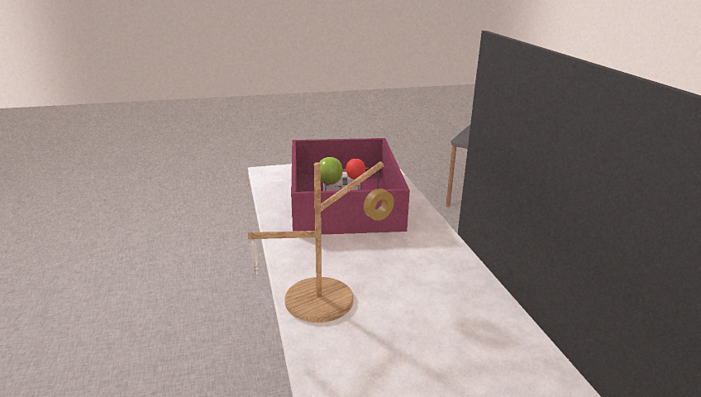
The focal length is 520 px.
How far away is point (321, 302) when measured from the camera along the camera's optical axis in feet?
3.50

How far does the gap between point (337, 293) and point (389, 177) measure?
0.54m

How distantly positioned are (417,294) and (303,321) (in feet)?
0.84

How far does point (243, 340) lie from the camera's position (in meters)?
2.26

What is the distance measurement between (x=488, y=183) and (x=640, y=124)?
0.70 meters

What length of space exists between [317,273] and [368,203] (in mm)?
178

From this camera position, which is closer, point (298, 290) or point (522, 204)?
point (298, 290)

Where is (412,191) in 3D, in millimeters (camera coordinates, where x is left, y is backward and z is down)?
(-189, -1590, -22)

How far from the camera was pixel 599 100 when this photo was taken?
4.083ft

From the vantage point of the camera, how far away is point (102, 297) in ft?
8.27

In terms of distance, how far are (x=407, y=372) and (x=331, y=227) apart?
0.51 metres

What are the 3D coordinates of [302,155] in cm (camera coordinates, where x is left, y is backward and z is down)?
(15.3, -165.9, -13.7)

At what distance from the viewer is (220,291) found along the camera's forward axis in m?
2.57

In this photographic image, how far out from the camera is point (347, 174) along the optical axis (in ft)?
4.85

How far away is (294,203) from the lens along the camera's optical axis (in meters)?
1.30

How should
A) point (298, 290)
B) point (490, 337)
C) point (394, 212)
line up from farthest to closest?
point (394, 212) → point (298, 290) → point (490, 337)

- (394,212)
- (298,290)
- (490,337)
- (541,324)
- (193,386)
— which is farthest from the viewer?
(193,386)

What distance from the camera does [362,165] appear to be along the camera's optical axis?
4.816 feet

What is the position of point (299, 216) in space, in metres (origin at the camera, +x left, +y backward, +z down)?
(0.129, -1.315, 0.045)

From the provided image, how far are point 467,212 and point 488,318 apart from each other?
3.223ft

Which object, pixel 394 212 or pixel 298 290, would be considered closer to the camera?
pixel 298 290

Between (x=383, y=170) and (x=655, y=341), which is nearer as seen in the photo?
(x=655, y=341)

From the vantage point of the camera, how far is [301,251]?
1.27 metres
